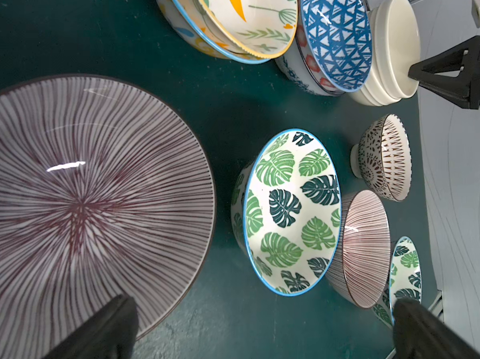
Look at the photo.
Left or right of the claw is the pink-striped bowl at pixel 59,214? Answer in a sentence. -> To reach the pink-striped bowl at pixel 59,214, the hand has to go left.
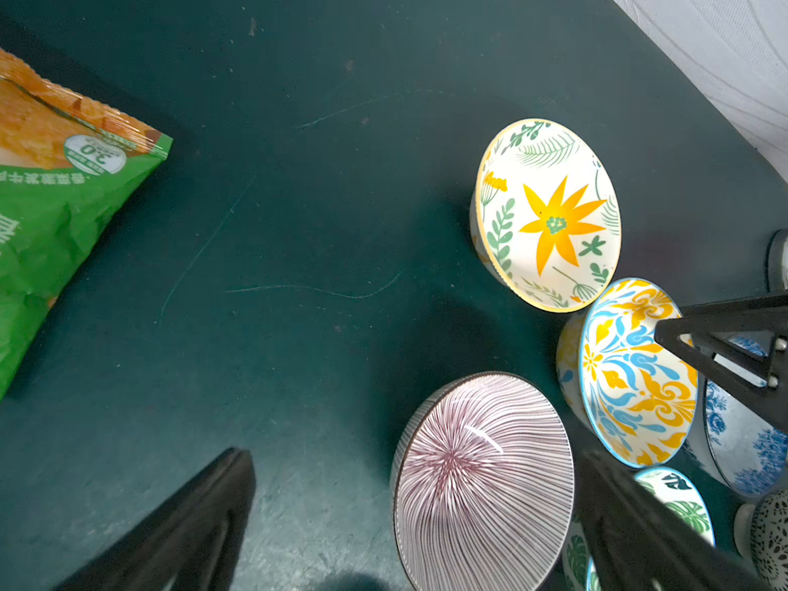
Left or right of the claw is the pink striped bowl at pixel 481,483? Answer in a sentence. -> To reach the pink striped bowl at pixel 481,483, the hand has to go right.
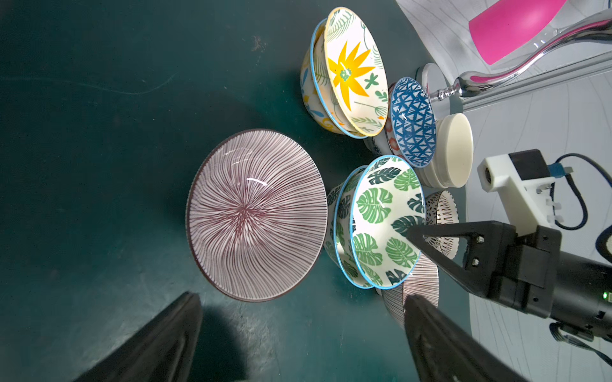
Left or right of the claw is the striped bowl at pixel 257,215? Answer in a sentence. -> To reach the striped bowl at pixel 257,215, the hand has to go left.
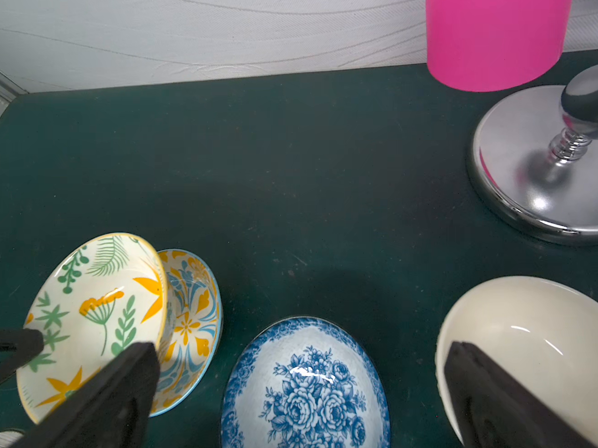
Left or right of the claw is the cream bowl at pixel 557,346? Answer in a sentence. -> To reach the cream bowl at pixel 557,346, the hand has to go right.
